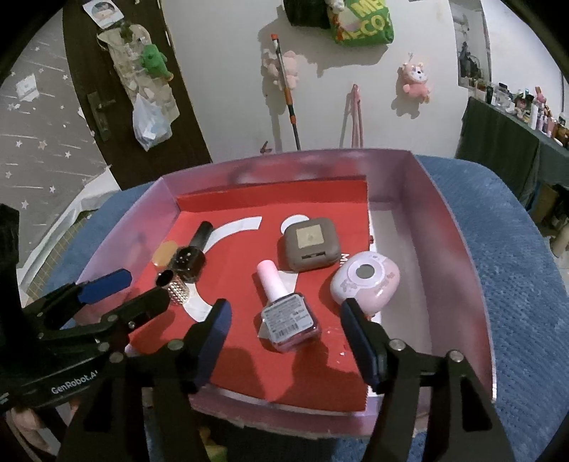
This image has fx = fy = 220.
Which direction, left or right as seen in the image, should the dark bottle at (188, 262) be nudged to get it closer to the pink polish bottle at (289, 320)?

Right.

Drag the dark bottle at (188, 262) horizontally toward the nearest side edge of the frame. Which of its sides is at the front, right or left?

Left.

